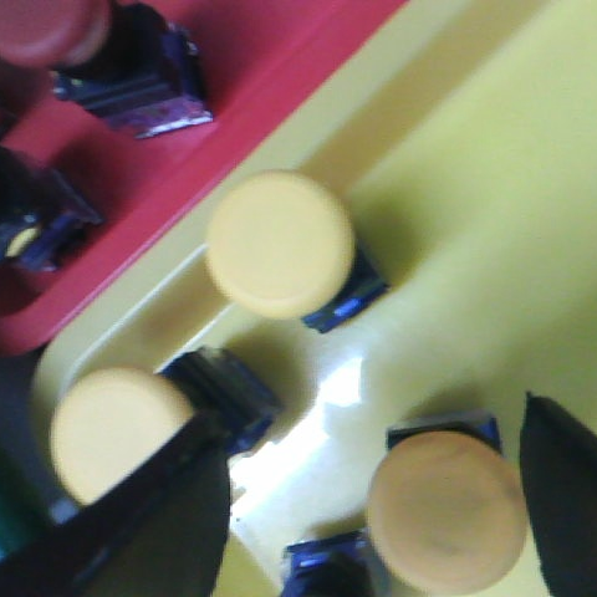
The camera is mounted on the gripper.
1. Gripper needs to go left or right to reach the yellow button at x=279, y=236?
left
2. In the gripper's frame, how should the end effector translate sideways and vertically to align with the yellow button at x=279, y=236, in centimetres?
2.4 centimetres to the left / 2.9 centimetres up
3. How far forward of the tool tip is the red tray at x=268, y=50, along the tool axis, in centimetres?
approximately 15.5 centimetres
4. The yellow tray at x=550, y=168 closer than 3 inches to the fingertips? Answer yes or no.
no
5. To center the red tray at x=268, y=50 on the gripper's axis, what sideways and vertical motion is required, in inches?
1.6 inches to the left / 2.9 inches up
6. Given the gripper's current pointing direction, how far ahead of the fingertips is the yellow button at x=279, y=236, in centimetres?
approximately 4.9 centimetres
